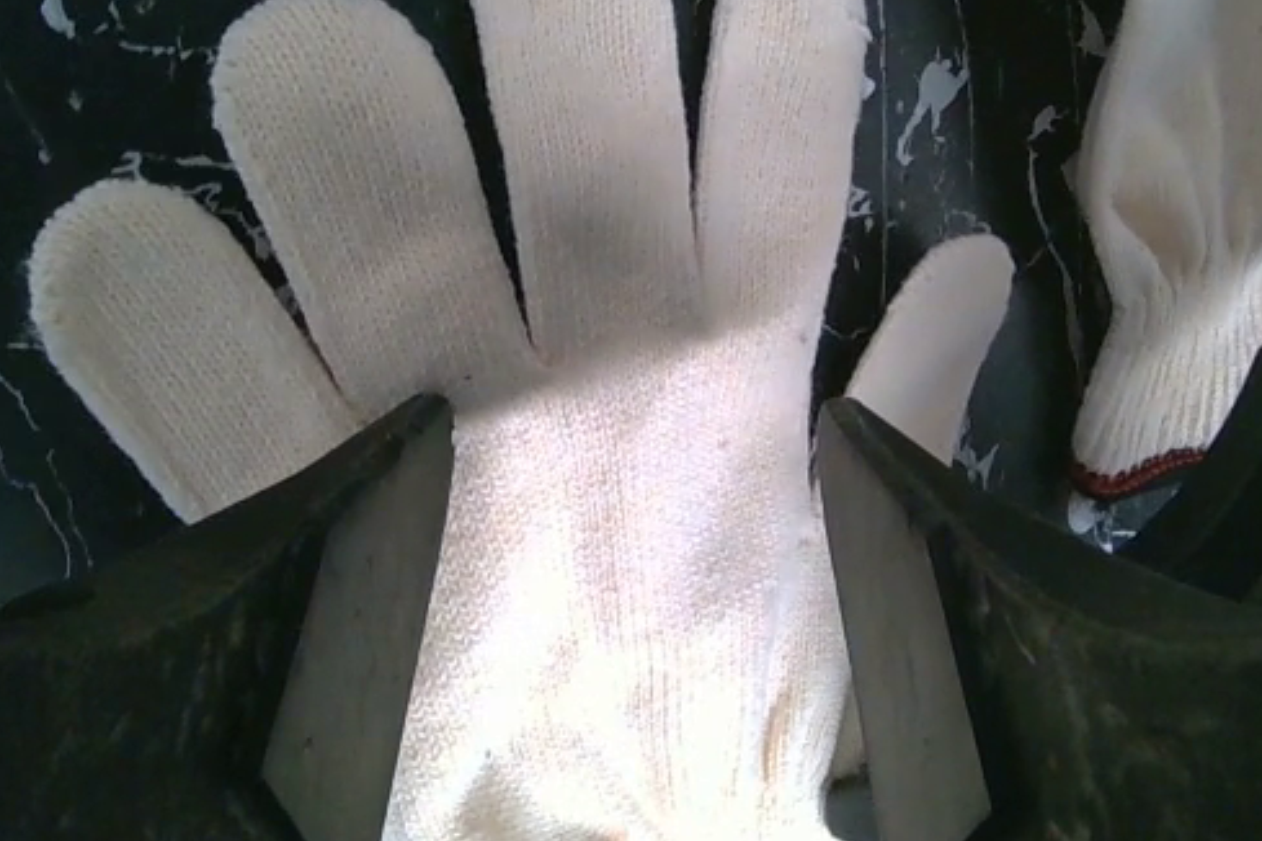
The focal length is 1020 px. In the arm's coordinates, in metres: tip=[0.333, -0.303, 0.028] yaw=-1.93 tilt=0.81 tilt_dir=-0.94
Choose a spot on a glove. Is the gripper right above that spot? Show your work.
Glove: pixel (636, 677)
Where the gripper would land: (596, 398)
Gap right in the image: about 0.006 m
Gap up in the image: about -0.051 m
Image right, in the arm's axes = (cos(yaw), sin(yaw)) = (cos(-1.93), sin(-1.93)) = (-0.352, -0.936)
Image up, in the arm's axes = (-sin(yaw), cos(yaw)) = (0.936, -0.352)
Move = gap right * image right + gap up * image up = 0.006 * (-0.352, -0.936) + (-0.051) * (0.936, -0.352) = (-0.050, 0.012) m
New position = tip + move = (0.333, -0.303) + (-0.050, 0.012) = (0.283, -0.291) m
Distance to move = sqrt((-0.050)^2 + 0.012^2) = 0.051 m
Lined up (within 0.02 m)? 0.051 >= 0.02, so no
